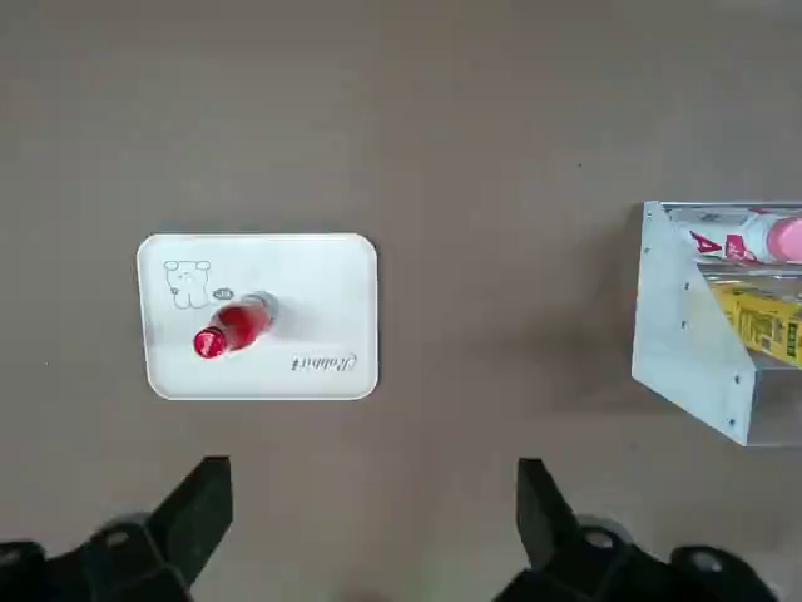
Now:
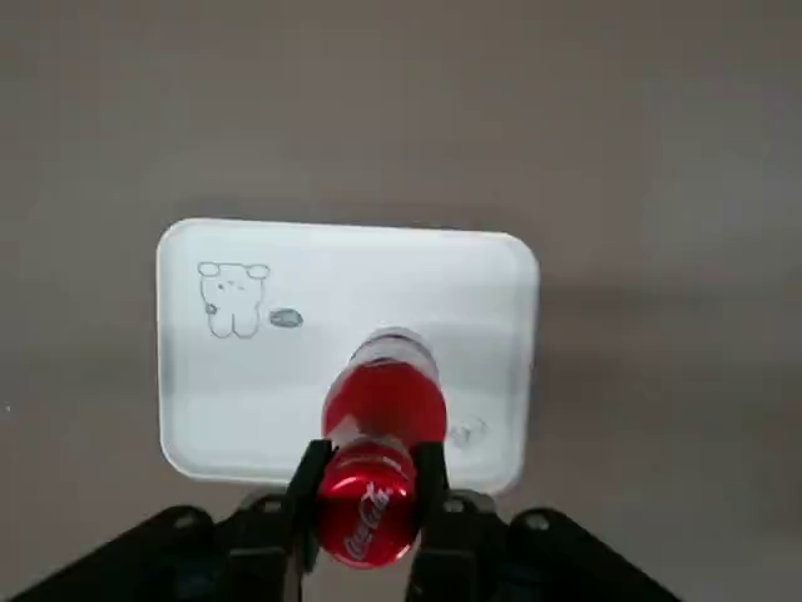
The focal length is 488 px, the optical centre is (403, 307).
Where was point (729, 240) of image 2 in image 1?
[498, 231]
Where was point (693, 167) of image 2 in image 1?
[470, 187]
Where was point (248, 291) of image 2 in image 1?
[197, 278]
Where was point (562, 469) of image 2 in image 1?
[406, 382]
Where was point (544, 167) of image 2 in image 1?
[377, 191]
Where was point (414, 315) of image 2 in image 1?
[303, 288]
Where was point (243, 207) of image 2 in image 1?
[191, 225]
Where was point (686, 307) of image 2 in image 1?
[474, 274]
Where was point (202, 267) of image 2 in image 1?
[167, 264]
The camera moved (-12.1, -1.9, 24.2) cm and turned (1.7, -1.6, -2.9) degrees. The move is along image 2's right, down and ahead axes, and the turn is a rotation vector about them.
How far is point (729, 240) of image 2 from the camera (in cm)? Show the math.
Match in image 1: (498, 231)
Lens distortion: small
Corrected for the turn = (498, 231) rotated by (-1.7, 1.6, 2.9) degrees = (515, 251)
Disparity in x = 515 - 729 = -214 px
Pixels from centre = 515 - 403 = 112 px
Depth = (focal length * move right - pixels from centre * move ahead) / disparity = (488 * (-12.1) - 112 * 24.2) / (-214) = (-5904.8 - 2710.4) / (-214) = -8615.2 / (-214) = 40.3 cm
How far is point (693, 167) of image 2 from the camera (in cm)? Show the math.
Match in image 1: (470, 187)
Lens distortion: small
Corrected for the turn = (470, 187) rotated by (-1.7, 1.6, 2.9) degrees = (489, 206)
Disparity in x = 489 - 693 = -204 px
Pixels from centre = 489 - 403 = 86 px
Depth = (focal length * move right - pixels from centre * move ahead) / disparity = (488 * (-12.1) - 86 * 24.2) / (-204) = (-5904.8 - 2081.2) / (-204) = -7986 / (-204) = 39.1 cm
